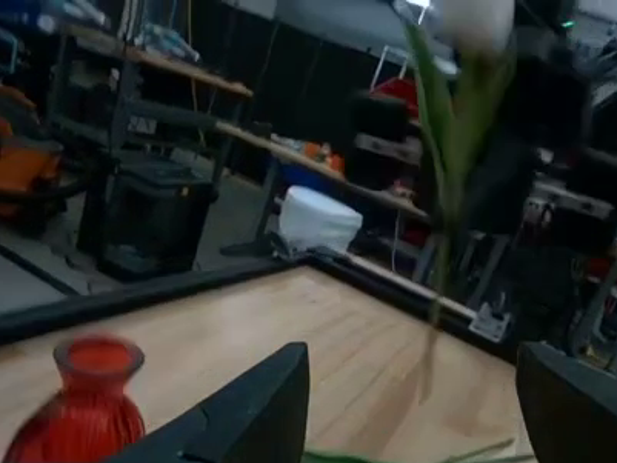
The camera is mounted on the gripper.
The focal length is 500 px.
<question>Tell me which way, left or right, the TCP should go for the vase.</question>
<answer>Left</answer>
<question>How far is the vase displaced vertically from the end effector's aim, in the end effector frame?</question>
<answer>0.080 m down</answer>
<question>how far till the fingertips are even with the vase</question>
<answer>0.090 m</answer>
